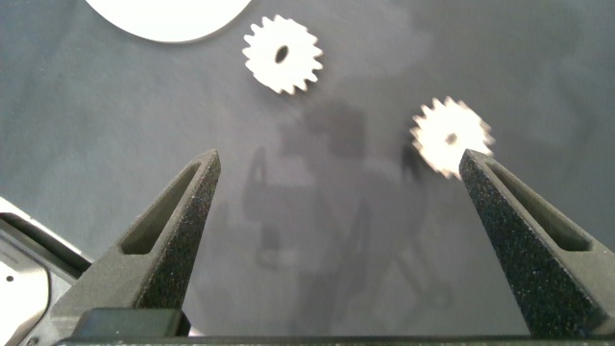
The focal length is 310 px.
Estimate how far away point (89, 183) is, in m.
0.24
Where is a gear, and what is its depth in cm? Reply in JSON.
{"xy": [282, 52], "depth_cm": 19.6}
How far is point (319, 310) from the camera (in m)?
0.25
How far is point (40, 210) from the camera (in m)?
0.25
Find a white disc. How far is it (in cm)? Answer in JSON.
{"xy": [163, 20], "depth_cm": 21.3}
